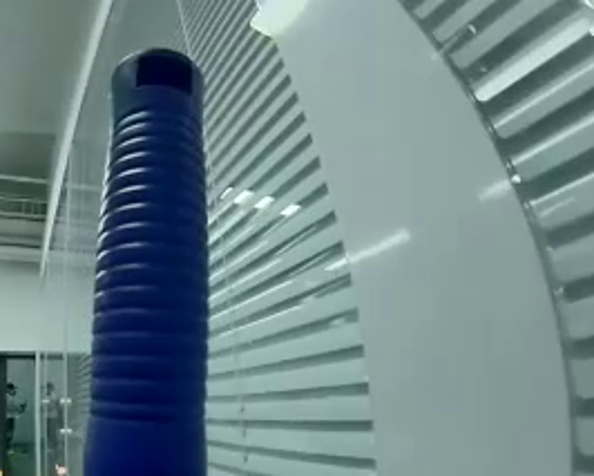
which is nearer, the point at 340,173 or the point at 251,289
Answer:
The point at 340,173
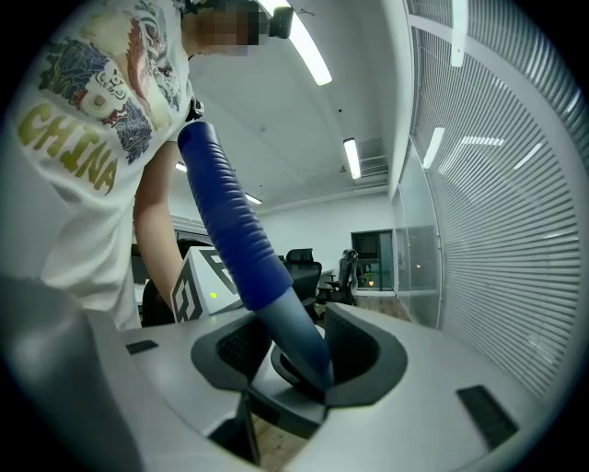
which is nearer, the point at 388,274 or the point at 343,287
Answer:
The point at 343,287
